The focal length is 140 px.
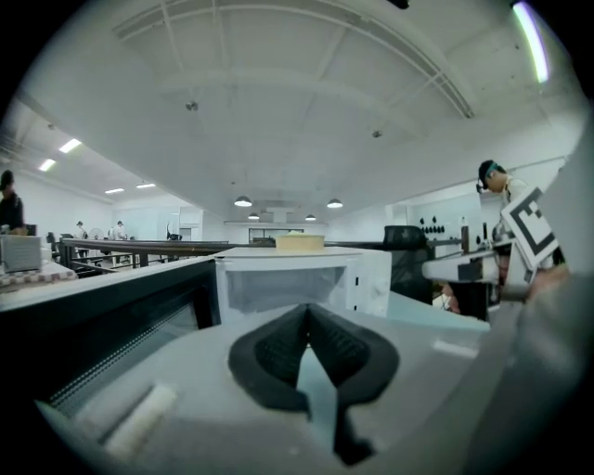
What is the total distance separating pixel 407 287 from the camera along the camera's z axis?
0.80 m

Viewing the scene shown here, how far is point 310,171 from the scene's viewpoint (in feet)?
13.60

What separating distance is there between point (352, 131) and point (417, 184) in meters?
1.92

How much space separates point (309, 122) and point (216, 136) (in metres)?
2.07

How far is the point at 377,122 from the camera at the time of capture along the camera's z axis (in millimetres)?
2298

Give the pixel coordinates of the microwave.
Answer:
(289, 274)

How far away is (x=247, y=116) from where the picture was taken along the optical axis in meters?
2.18

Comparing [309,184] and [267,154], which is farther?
[309,184]

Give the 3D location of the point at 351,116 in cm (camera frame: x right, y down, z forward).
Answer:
(97.7, -243.1, 226.8)

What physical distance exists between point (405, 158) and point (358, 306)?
3926 millimetres

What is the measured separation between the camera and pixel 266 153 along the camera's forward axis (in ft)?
10.92

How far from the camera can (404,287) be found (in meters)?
0.81

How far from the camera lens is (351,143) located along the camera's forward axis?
2987mm

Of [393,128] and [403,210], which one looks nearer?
[393,128]

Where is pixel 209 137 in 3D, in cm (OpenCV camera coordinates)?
(-209.9, -218.9, 241.3)

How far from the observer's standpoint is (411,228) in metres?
0.88

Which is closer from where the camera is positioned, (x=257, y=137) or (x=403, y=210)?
(x=257, y=137)

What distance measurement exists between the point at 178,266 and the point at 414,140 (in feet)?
14.29
